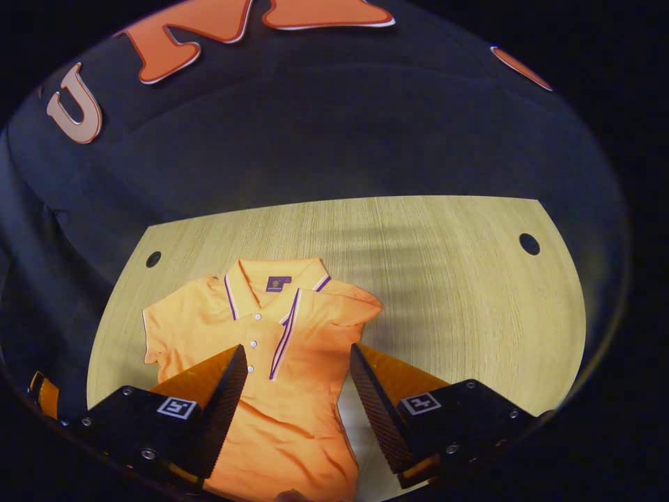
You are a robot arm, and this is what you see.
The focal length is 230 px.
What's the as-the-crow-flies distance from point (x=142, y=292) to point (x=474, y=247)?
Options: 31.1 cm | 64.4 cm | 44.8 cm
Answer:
64.4 cm
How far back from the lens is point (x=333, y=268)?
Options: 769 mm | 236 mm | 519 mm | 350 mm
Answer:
350 mm
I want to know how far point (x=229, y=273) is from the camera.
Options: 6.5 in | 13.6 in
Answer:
13.6 in
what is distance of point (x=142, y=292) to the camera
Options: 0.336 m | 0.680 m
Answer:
0.336 m
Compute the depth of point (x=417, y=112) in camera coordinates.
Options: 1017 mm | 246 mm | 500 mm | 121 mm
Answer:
246 mm
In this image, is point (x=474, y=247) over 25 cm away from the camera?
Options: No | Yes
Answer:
Yes
